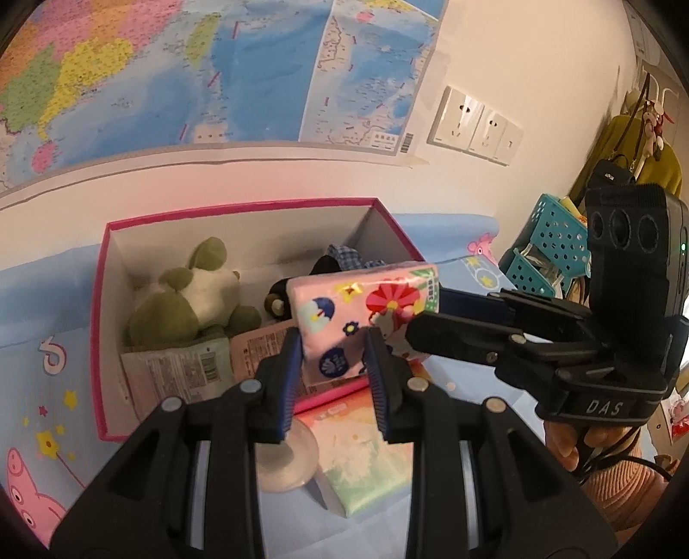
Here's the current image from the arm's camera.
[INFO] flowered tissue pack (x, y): 366,309
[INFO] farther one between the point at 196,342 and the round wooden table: not in the image
